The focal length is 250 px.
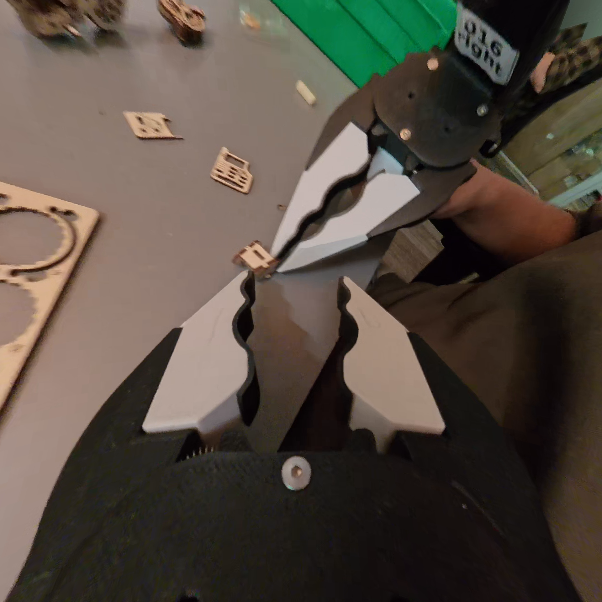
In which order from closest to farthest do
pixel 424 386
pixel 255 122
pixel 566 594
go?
pixel 566 594
pixel 424 386
pixel 255 122

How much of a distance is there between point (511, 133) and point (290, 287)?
1.769 m

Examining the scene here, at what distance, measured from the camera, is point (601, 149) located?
9.447 feet

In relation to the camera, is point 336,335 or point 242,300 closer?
point 242,300

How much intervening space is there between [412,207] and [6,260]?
0.216 metres

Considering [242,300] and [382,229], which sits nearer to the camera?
[242,300]

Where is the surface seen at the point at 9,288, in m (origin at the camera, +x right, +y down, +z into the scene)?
(-0.137, -0.006, 0.118)

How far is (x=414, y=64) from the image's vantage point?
149 millimetres

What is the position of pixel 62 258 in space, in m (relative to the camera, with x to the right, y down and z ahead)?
(-0.124, -0.022, 0.132)

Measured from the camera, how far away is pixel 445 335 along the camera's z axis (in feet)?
0.628

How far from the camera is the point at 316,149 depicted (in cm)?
16.4

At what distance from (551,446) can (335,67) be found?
1.560ft

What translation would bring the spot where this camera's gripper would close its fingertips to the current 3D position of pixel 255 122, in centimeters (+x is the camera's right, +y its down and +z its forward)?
(-4.4, -15.6, 8.8)

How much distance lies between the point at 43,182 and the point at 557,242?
1.431 feet

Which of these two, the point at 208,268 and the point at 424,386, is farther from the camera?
the point at 208,268

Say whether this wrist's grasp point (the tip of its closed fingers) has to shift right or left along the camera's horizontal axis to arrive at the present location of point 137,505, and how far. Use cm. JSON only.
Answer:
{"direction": "left", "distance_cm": 3.0}

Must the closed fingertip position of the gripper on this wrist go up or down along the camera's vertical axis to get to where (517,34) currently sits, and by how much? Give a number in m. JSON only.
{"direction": "up", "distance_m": 0.097}

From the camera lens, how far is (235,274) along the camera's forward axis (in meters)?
0.174

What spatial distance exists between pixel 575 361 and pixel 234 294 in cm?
18.1

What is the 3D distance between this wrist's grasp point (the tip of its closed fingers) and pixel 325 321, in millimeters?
54

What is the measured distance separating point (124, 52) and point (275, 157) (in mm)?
136

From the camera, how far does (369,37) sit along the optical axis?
322 mm

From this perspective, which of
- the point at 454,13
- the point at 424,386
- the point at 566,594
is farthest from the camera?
the point at 454,13

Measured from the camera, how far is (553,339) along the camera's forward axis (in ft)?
0.501

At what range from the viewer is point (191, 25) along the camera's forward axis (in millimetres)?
227

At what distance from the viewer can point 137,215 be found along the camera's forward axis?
0.519ft

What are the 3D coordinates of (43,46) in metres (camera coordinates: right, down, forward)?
(-0.174, -0.172, 0.171)
